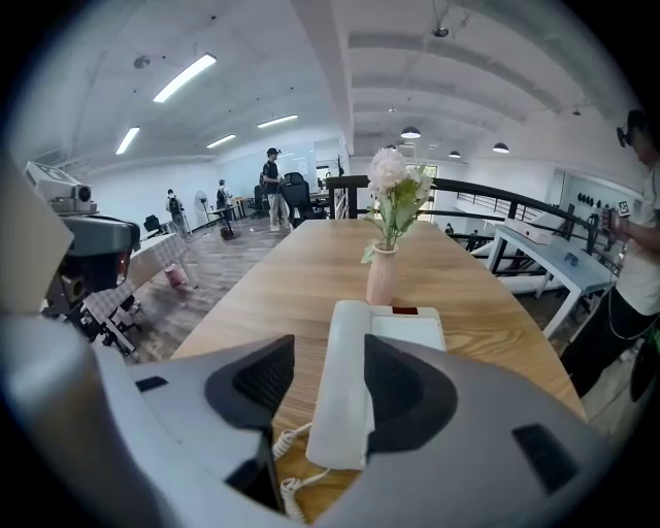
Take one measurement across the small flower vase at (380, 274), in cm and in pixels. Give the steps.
Actual size ≈ 4.7 cm
Edge pixels: (370, 274), (394, 276)
Size in pixels = sqrt((394 - 370)^2 + (276 - 274)^2) = 24 px
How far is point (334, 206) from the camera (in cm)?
108.6
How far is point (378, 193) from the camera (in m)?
0.263
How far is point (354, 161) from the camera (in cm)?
556.0
